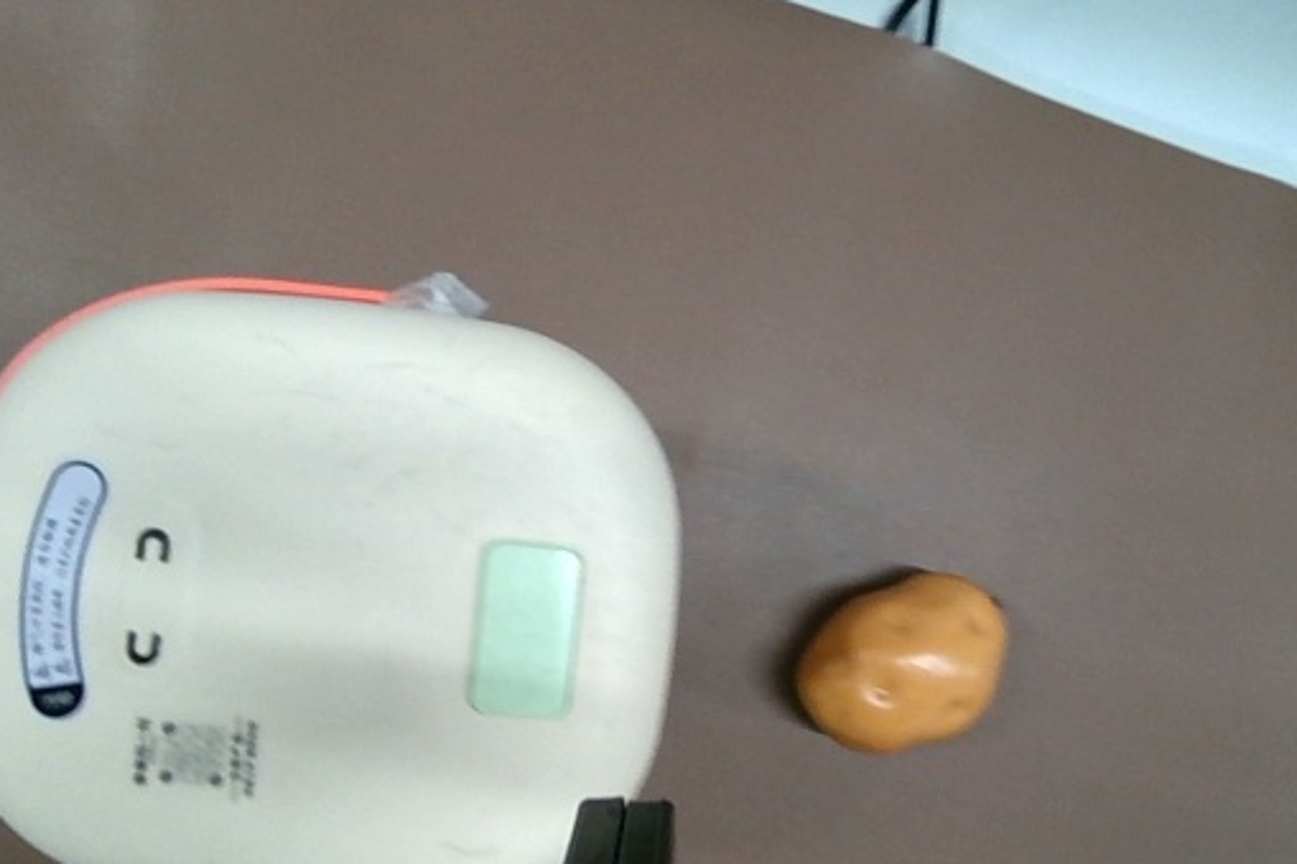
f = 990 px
the small pale green button tip-to-tip length - 4.4cm
width across the brown potato - 8.9cm
Euclidean the small pale green button at x=523, y=653–the brown potato at x=903, y=666 - 19.3cm
object width the small pale green button - 2.5cm
the small pale green button distance from lens - 25.2cm
the brown potato camera range - 39.5cm
